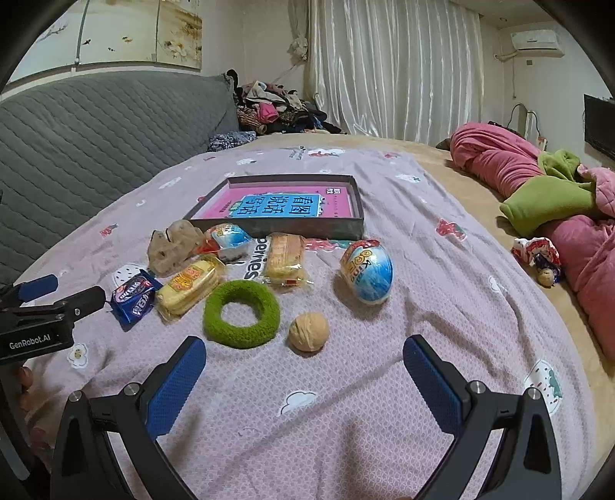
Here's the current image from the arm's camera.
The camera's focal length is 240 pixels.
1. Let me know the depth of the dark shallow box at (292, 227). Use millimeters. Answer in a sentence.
The depth of the dark shallow box at (292, 227) is 352 mm.
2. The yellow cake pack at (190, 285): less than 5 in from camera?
no
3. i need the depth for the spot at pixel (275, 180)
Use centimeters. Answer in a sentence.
From the lens, the spot at pixel (275, 180) is about 53.2 cm away.
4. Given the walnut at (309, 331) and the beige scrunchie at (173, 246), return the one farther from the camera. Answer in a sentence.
When the walnut at (309, 331) and the beige scrunchie at (173, 246) are compared by camera distance, the farther is the beige scrunchie.
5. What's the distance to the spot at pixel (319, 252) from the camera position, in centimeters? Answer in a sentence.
The spot at pixel (319, 252) is at a depth of 31.8 cm.
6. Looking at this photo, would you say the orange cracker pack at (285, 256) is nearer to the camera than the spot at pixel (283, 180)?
yes
